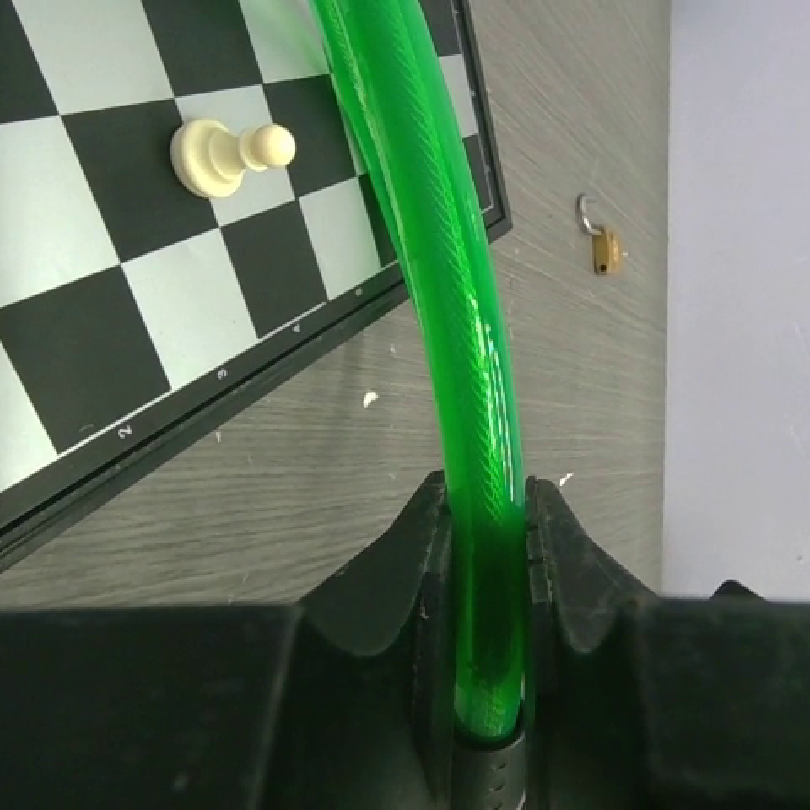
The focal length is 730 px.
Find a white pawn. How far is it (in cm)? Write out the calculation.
Pixel: (213, 156)
Opposite edges: (171, 155), (287, 164)
Apparent size = sqrt((287 - 171)^2 + (164 - 155)^2) = 116 px
True size: about 3.1 cm
Depth = focal length * true size / apparent size = 730 * 3.1 / 116 = 19.5 cm
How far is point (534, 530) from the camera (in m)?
0.110
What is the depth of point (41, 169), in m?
0.164
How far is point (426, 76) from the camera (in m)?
0.103
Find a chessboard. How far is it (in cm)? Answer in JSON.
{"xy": [49, 311], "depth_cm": 16.6}
